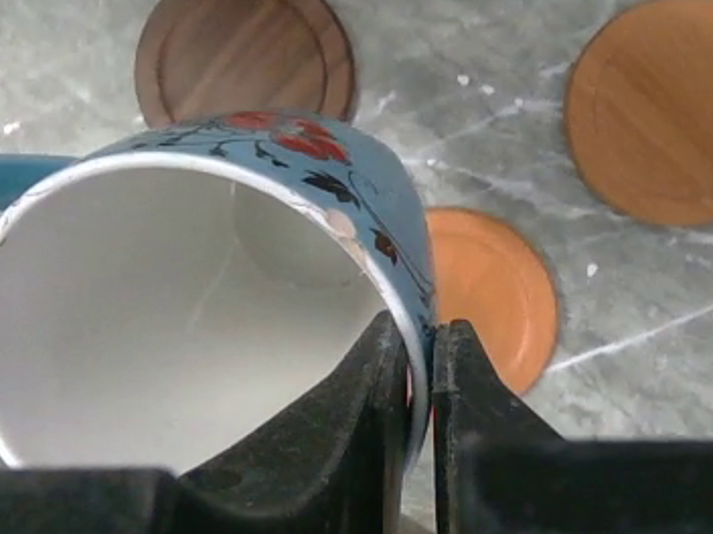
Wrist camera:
Between pixel 663,114 and pixel 88,241, the lens is nearest to pixel 88,241.
The z-distance from the camera to pixel 517,170 is 12.5 inches.
Pixel 225,102 has a depth from the camera of 13.0 inches.
